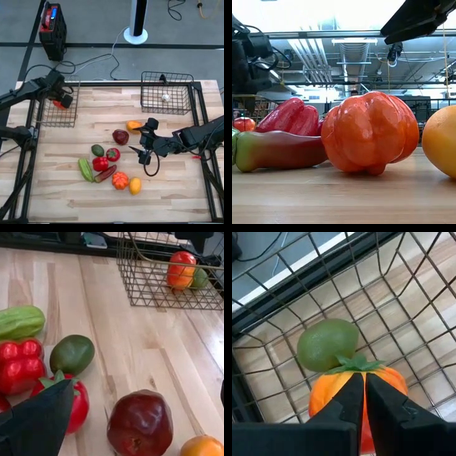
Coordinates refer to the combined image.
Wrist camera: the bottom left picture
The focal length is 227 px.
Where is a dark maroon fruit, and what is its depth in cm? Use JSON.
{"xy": [139, 424], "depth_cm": 23.4}
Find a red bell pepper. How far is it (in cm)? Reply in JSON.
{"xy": [15, 365], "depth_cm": 24.3}
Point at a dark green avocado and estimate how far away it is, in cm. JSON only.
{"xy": [72, 353], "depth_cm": 29.9}
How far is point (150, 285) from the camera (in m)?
0.53
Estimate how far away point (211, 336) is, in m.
0.47
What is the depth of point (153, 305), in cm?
48.3
